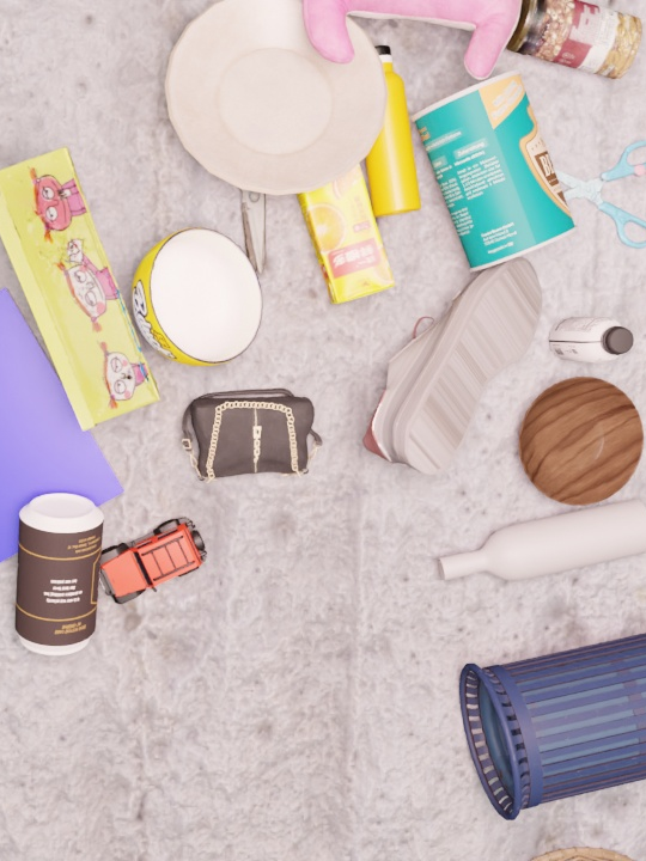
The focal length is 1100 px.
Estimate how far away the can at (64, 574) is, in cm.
95.8
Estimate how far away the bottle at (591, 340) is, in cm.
97.5
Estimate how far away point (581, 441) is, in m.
1.010
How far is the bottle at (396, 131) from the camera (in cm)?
97.4
